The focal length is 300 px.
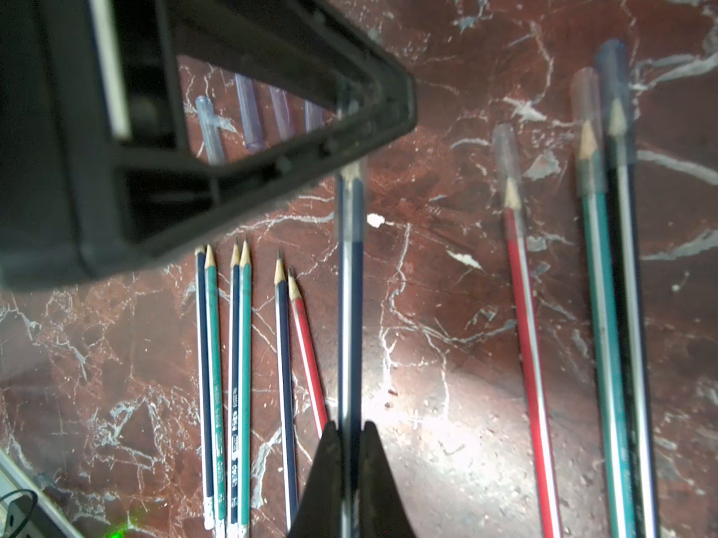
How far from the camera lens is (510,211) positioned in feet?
0.453

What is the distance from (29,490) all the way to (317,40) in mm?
419

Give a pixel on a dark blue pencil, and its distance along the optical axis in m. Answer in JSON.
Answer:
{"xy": [349, 302], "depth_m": 0.083}

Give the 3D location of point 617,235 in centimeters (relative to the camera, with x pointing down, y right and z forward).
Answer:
(-1.3, 10.2, 12.3)

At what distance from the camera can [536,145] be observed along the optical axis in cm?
13.7

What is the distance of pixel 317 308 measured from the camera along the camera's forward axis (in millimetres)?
175

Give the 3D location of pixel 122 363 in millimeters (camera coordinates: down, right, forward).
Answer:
(71, -190, 235)

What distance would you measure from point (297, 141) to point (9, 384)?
44.0 cm

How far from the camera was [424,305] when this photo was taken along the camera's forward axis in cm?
15.4

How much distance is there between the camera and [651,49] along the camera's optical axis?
123 millimetres

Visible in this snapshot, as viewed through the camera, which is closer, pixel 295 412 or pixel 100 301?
pixel 295 412

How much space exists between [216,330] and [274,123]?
0.425 ft

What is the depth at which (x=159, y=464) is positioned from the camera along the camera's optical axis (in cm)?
22.1

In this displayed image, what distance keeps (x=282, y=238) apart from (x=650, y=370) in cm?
18.0

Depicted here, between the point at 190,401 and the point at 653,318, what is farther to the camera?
the point at 190,401

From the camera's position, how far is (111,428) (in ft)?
0.788

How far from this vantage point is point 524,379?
138 millimetres

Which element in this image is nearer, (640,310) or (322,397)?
(640,310)
